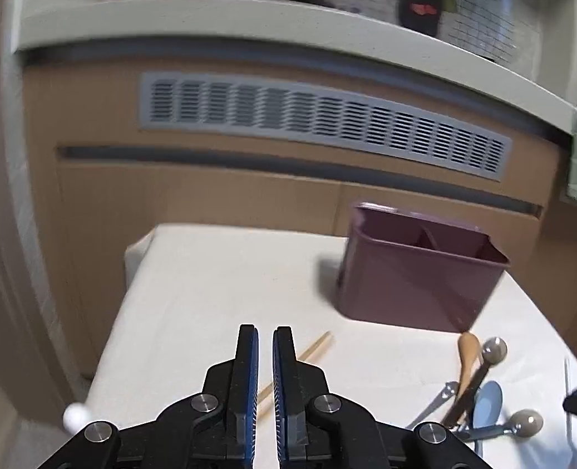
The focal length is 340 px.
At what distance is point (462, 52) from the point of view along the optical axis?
39.2 centimetres

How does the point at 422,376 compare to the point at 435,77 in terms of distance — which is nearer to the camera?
the point at 422,376

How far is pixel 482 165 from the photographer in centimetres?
50.3

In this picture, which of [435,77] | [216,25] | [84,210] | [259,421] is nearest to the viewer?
[259,421]

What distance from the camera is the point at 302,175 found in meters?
0.497

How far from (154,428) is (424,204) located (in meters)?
0.538

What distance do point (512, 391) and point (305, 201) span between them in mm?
382

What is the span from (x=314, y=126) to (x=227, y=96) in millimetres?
124

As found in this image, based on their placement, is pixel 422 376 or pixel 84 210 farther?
pixel 84 210

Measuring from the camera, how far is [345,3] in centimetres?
83.5

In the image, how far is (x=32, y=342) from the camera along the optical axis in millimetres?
443

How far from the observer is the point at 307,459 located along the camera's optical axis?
6.4 cm

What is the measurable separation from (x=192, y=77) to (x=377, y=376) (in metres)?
0.416

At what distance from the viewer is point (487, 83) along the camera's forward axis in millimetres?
416

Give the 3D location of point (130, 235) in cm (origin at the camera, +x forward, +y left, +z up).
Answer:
(50.1, 24.9, -0.1)

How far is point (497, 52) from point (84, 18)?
1.221 metres

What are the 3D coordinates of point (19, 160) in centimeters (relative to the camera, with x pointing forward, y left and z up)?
(39.5, 40.7, 11.8)

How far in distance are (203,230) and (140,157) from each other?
14.4cm

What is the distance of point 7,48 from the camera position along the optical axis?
29.6cm

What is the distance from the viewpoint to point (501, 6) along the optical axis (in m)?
0.832

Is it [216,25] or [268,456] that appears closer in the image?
[268,456]

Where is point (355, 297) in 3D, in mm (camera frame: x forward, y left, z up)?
(359, -72, -67)

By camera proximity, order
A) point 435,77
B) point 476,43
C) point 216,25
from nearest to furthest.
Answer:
1. point 216,25
2. point 435,77
3. point 476,43
